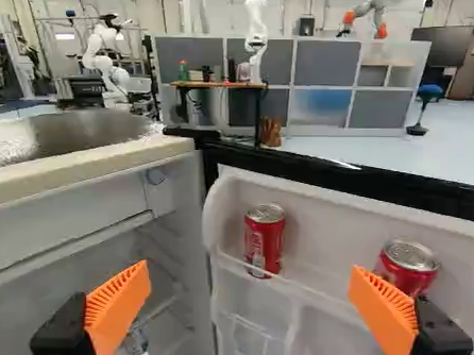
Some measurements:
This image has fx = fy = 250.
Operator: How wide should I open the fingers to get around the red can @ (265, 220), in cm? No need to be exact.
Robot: I'd put it at 5 cm.
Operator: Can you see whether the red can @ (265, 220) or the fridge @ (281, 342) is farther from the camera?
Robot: Farther: the fridge
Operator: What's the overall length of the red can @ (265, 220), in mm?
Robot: It's 93 mm long.
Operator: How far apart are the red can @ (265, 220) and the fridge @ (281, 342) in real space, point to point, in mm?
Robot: Straight line: 225 mm.
